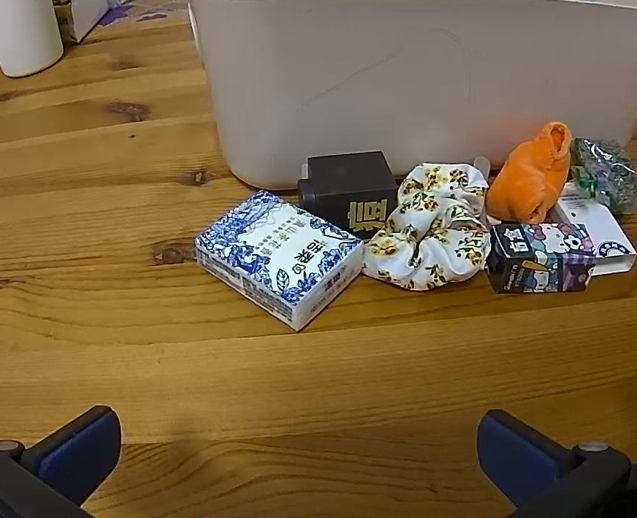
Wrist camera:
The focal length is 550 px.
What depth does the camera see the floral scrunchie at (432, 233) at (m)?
0.251 m
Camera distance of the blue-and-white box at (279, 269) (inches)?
9.1 in
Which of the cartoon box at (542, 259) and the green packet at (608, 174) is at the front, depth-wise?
The cartoon box
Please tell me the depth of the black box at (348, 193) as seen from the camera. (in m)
0.254 m
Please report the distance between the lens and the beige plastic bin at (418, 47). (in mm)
233 mm
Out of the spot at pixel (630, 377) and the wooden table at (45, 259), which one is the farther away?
The wooden table at (45, 259)
